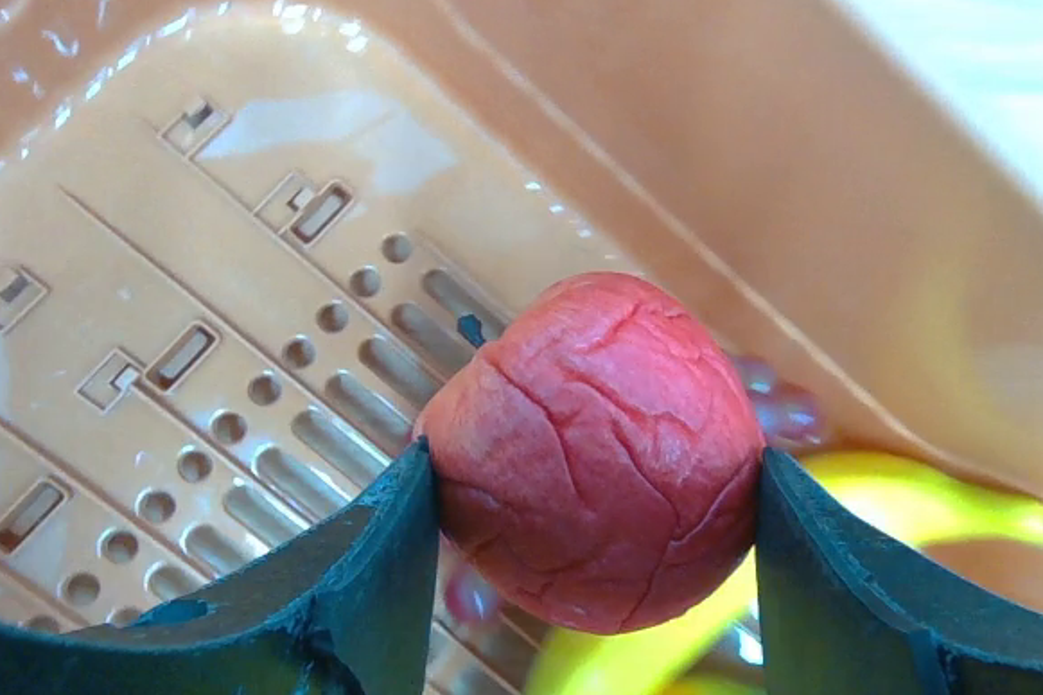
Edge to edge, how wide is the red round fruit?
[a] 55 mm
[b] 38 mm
[a]
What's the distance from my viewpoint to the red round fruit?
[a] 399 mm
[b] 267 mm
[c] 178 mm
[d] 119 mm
[d]
